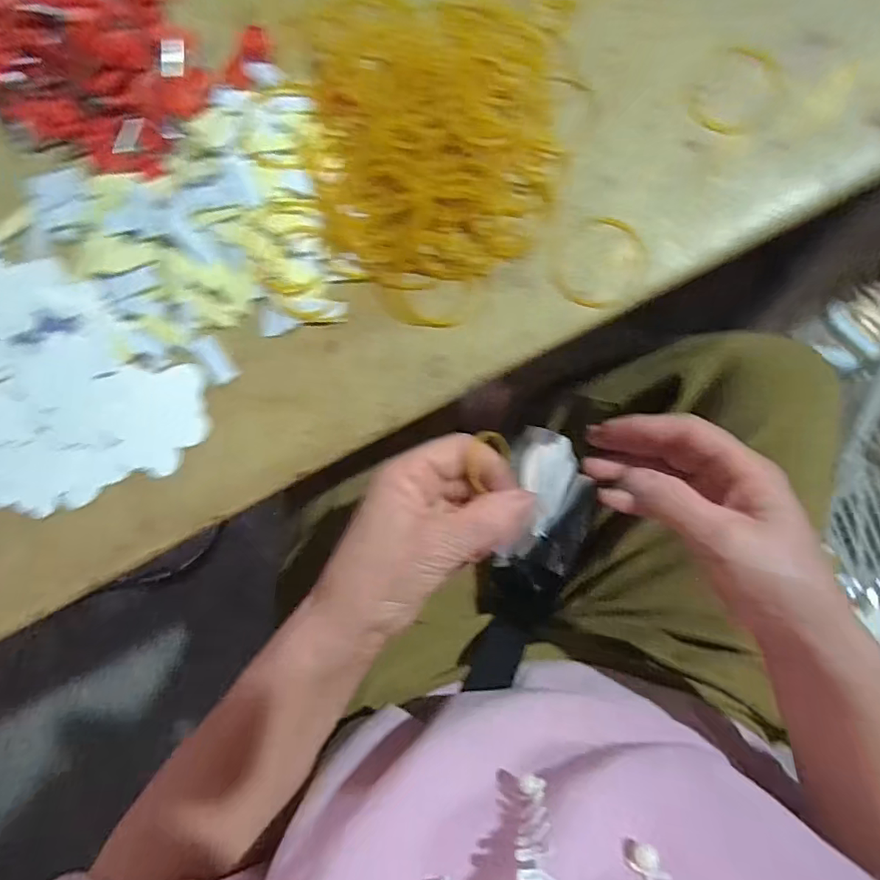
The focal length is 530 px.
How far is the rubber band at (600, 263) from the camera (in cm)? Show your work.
Opposite edges: (554, 263), (646, 263)
Physical span ≈ 4.9 cm
Span in pixels = 646 − 554 = 92 px
Distance = focal length × physical span ÷ span in pixels = 530 × 4.9 ÷ 92 = 28.2 cm
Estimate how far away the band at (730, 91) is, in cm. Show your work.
Opposite edges: (689, 91), (784, 91)
Physical span ≈ 5.0 cm
Span in pixels = 784 − 689 = 95 px
Distance = focal length × physical span ÷ span in pixels = 530 × 5.0 ÷ 95 = 27.9 cm
